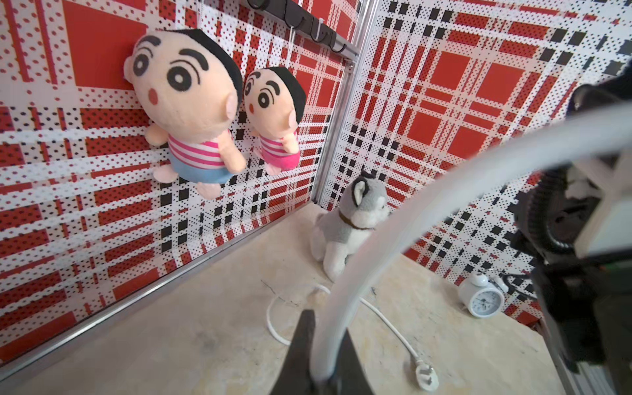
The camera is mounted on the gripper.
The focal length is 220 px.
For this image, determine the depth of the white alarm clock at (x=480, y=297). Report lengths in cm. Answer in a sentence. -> Its depth is about 52.1 cm.
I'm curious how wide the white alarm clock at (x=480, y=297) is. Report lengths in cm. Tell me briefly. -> 10.4 cm wide.
